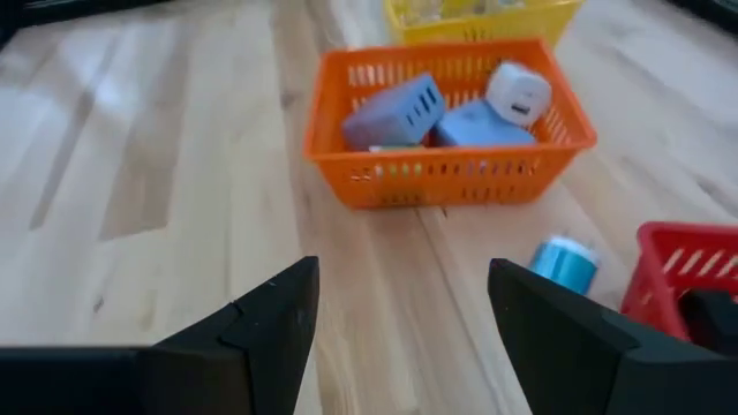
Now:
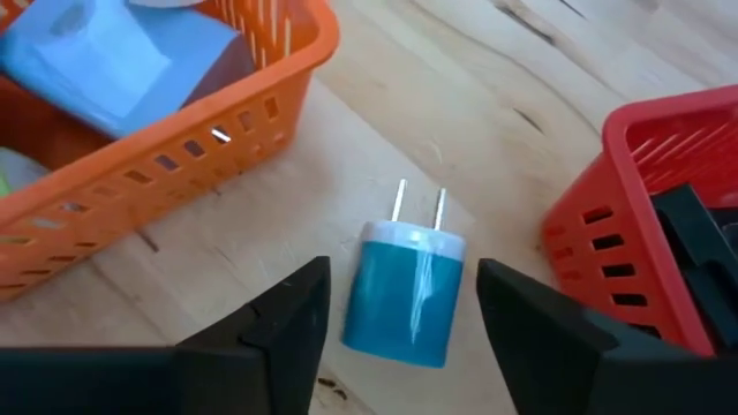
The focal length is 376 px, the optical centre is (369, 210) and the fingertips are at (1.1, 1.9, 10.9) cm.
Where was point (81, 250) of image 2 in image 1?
[414, 200]
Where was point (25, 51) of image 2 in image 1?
[448, 120]
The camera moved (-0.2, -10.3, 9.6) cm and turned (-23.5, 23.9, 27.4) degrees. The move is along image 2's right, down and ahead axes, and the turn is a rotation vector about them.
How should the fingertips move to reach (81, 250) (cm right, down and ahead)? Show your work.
In image 1: (414, 200)
Lens distortion: small
With the camera's turn undone = (414, 200) rotated by (23.5, -23.9, -27.4) degrees = (201, 52)
Disparity in y = 52 - 250 = -198 px
Pixels from centre = 52 - 210 = -158 px
Depth = (focal length * move down - pixels from centre * move ahead) / disparity = (376 * (-10.3) - (-158) * 9.6) / (-198) = (-3872.8 - (-1516.8)) / (-198) = -2356 / (-198) = 11.9 cm
Right of the camera = (x - centre x) * depth / focal length = (81 - 369) * 11.9 / 376 = -9.1 cm
Down from the camera = (y - centre y) * depth / focal length = (250 - 210) * 11.9 / 376 = 1.3 cm
Offset = (right, down, depth) - fingertips = (-9.1, 1.3, 11.9) - (1.1, 1.9, 10.9) = (-10.2, -0.6, 1.0) cm
Would closing now pinch that exact spot? no
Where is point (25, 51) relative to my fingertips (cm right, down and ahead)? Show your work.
In image 1: (448, 120)
Lens distortion: small
With the camera's turn undone = (448, 120) rotated by (23.5, -23.9, -27.4) degrees = (184, -68)
Disparity in x = 184 - 25 = 159 px
Pixels from centre = 184 - 369 = -185 px
Depth = (focal length * move right - pixels from centre * move ahead) / disparity = (376 * (-0.2) - (-185) * 9.6) / 159 = (-75.2 - (-1776)) / 159 = 1700.8 / 159 = 10.7 cm
Right of the camera = (x - centre x) * depth / focal length = (25 - 369) * 10.7 / 376 = -9.8 cm
Down from the camera = (y - centre y) * depth / focal length = (51 - 210) * 10.7 / 376 = -4.5 cm
Offset = (right, down, depth) - fingertips = (-9.8, -4.5, 10.7) - (1.1, 1.9, 10.9) = (-10.9, -6.4, -0.2) cm
Would closing now pinch that exact spot? no
